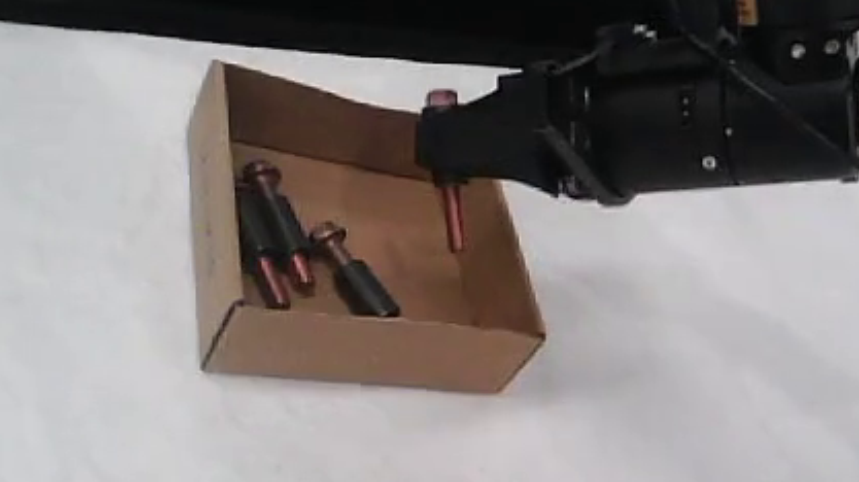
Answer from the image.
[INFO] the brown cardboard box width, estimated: 15.5 centimeters
